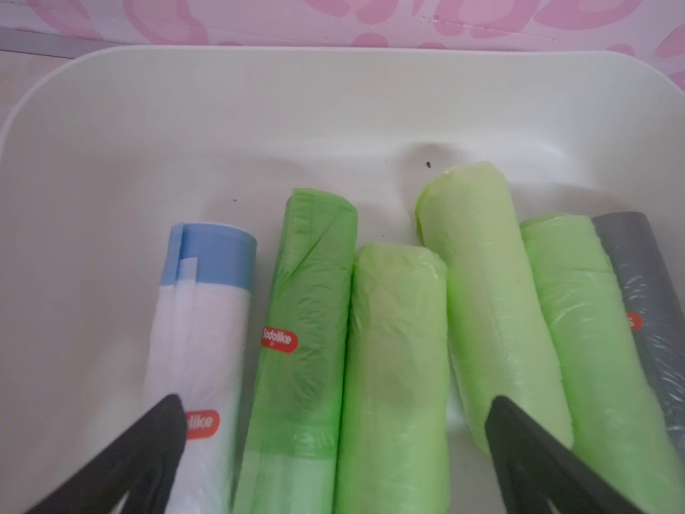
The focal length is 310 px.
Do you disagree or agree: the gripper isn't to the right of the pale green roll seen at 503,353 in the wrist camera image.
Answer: Agree.
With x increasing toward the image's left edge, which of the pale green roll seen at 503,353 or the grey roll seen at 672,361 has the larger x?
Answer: The pale green roll.
